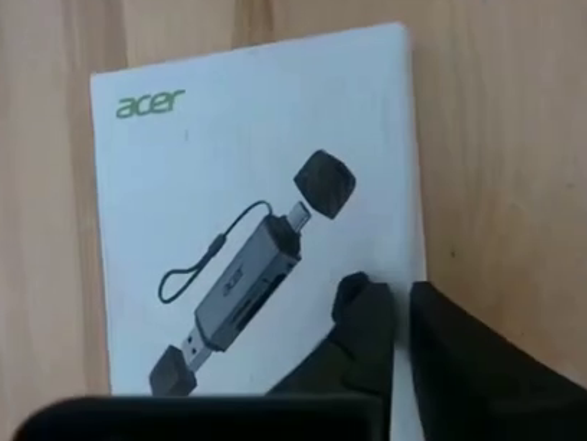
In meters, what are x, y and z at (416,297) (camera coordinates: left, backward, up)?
(-0.025, -0.092, -0.016)

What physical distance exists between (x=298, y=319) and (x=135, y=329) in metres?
0.045

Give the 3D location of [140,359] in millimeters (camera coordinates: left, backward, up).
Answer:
(40, -127, -36)

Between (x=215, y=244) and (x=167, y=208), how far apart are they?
1.6 centimetres

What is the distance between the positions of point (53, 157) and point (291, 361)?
0.095 meters

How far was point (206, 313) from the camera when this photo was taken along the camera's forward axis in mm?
118

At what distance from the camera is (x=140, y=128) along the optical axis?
0.409 feet

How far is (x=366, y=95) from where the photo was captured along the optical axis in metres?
0.104

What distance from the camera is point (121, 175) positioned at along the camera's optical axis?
12.6 cm

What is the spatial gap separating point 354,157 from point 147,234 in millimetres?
57

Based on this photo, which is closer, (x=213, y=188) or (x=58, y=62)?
(x=213, y=188)

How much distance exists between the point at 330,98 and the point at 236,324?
0.191ft

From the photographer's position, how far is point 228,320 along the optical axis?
116mm

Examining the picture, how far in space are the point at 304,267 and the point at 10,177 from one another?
0.103m

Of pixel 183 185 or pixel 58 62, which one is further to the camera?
pixel 58 62

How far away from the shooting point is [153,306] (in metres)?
0.123

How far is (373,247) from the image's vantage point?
102 mm

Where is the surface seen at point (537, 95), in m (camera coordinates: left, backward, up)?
(-0.054, -0.097, 0.028)

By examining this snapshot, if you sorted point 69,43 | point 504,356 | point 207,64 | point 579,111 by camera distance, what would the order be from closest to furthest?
1. point 504,356
2. point 579,111
3. point 207,64
4. point 69,43

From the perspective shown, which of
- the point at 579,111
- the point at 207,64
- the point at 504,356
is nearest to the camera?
the point at 504,356

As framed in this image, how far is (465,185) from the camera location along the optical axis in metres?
0.105

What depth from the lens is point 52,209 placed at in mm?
150

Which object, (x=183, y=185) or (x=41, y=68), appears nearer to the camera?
(x=183, y=185)
